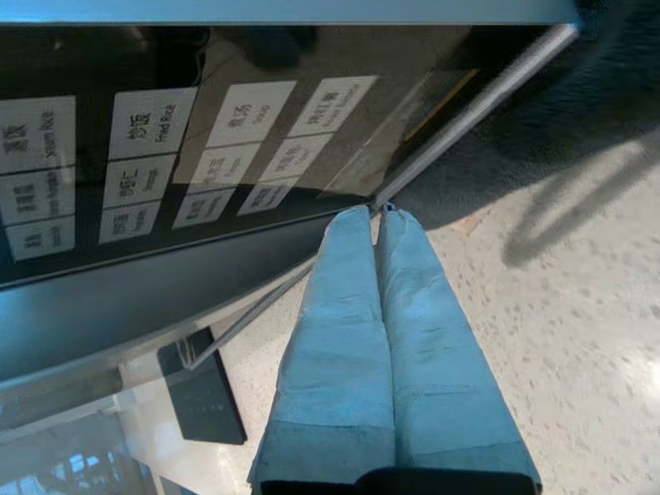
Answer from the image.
Would pixel 601,445 be farther from the viewpoint than pixel 516,66?
yep
what's the real distance pixel 235,191 to pixel 601,445
Answer in cm.
around 15.6 centimetres
Looking at this photo, is pixel 507,226 or pixel 235,191 farther from where the picture was taken?
pixel 507,226
